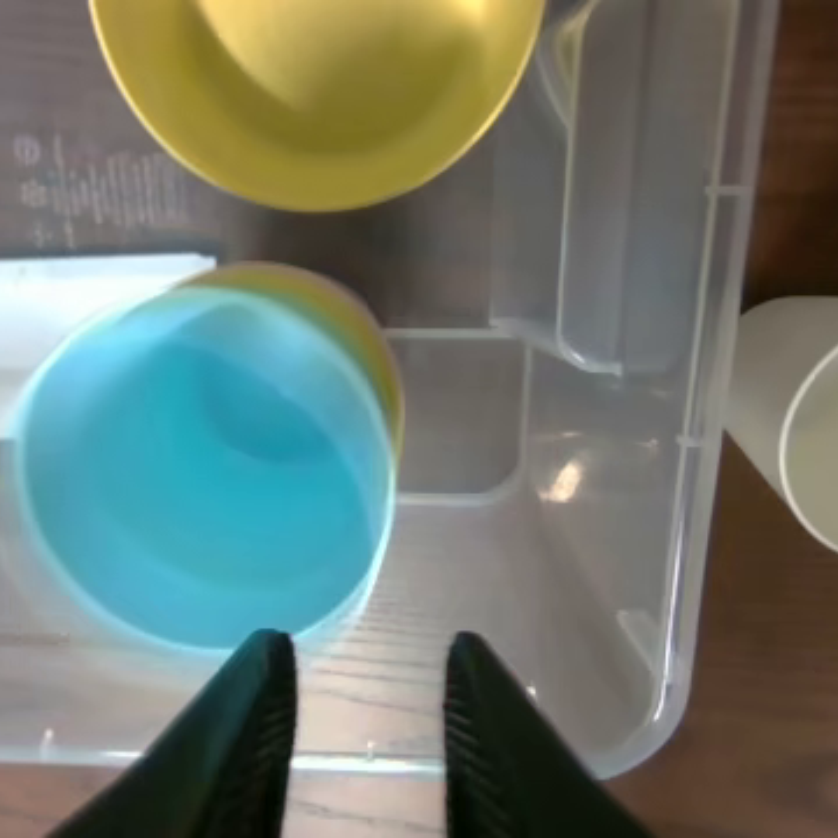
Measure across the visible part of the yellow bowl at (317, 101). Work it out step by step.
Physical size ≈ 10.0 cm
Edges: (131, 105), (501, 105)
Size in the image = 501 - 131 = 370 px
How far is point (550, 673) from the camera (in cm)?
21.4
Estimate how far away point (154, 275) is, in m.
0.28
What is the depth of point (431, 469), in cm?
30.0
